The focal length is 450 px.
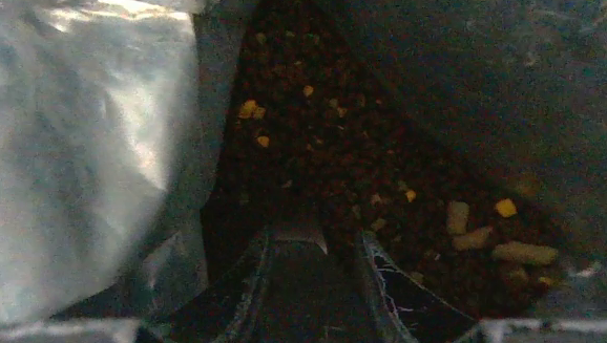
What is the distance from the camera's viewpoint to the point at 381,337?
93 millimetres

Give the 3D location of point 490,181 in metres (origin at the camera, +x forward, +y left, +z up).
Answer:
(0.215, -0.092, -0.005)

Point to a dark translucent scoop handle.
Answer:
[311, 290]

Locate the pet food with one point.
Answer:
(353, 158)

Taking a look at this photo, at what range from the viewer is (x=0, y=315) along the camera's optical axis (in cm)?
7.8

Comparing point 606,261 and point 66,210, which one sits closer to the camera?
point 66,210

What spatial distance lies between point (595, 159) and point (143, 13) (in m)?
0.140

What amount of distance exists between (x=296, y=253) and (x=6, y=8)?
0.295 feet

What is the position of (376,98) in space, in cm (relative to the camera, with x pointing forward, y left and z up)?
(22.3, -3.6, 3.6)

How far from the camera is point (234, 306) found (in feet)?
0.303

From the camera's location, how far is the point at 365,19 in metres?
0.187

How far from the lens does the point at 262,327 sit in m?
0.093

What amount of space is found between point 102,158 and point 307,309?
55 millimetres

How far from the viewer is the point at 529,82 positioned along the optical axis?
0.135 metres

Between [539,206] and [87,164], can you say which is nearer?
[87,164]

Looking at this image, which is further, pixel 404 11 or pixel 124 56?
pixel 404 11

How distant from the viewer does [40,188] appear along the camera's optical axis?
0.088m

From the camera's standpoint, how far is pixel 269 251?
0.136 meters

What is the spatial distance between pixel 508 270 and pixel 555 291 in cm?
2.2
